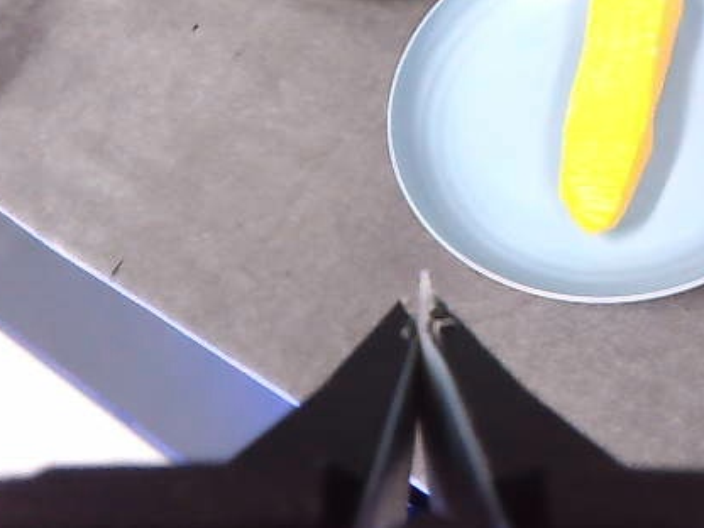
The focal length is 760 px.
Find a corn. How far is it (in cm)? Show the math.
Location: (635, 11)
Edges: (573, 85), (656, 103)
Apparent size = sqrt((656 - 573)^2 + (103 - 85)^2) = 85 px
Actual size: about 3.6 cm
Distance from the camera = focal length * actual size / apparent size = 760 * 3.6 / 85 = 32.2 cm
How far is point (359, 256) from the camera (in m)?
0.369
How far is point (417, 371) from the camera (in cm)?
11.2
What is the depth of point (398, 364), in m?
0.103
